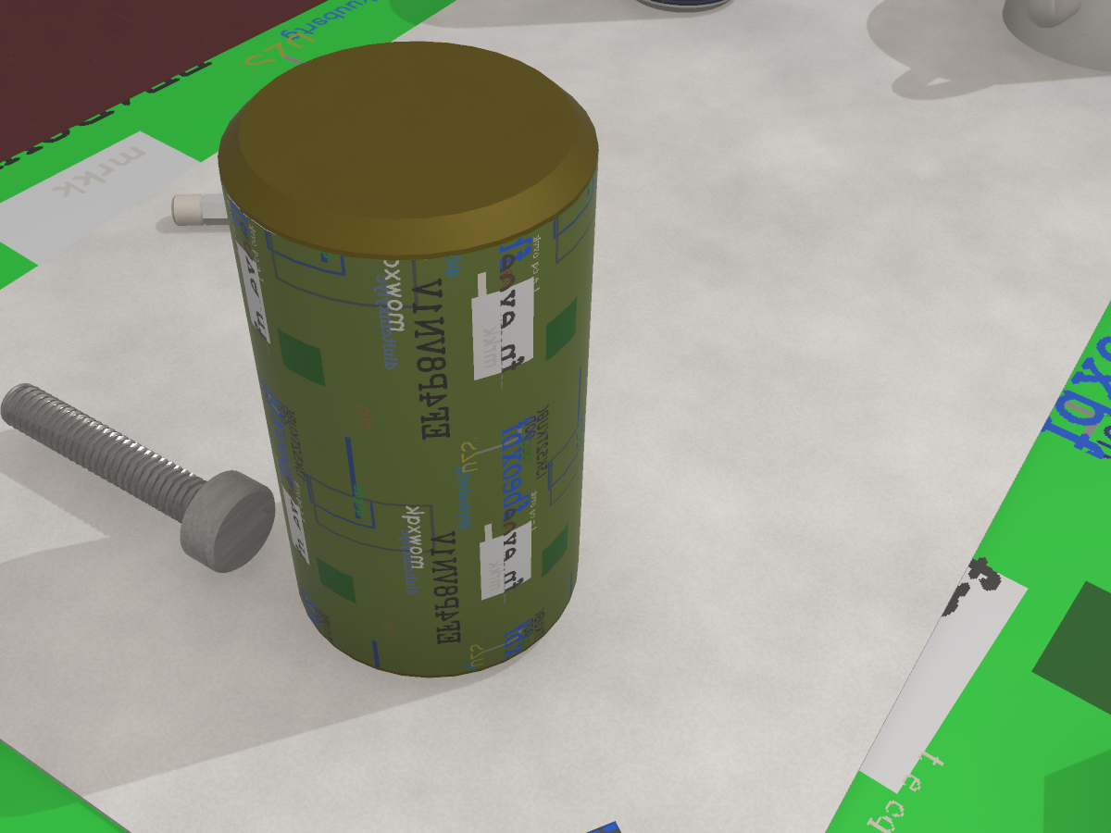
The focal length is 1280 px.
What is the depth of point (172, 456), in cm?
33.2
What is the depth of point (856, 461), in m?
0.336
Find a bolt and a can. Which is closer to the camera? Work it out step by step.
Bolt: pixel (204, 508), depth ≈ 29.1 cm
Can: pixel (420, 341), depth ≈ 21.3 cm
Depths: 21.3 < 29.1
Closer to the camera: can
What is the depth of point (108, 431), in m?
0.317
